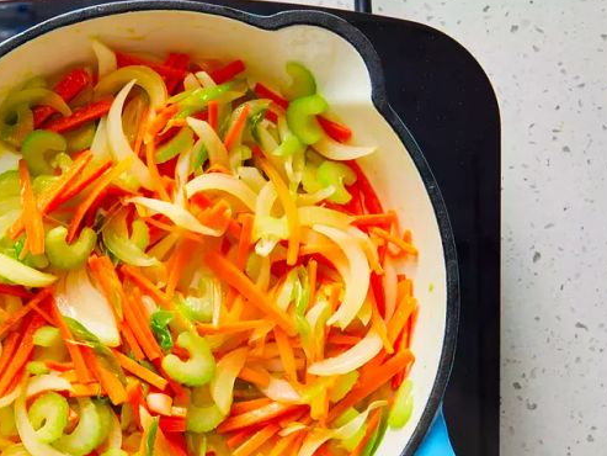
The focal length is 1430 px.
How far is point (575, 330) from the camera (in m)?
0.751
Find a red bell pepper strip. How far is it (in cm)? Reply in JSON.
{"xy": [323, 121], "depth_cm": 67.6}
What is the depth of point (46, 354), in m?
0.675
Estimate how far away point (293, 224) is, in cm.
66.0
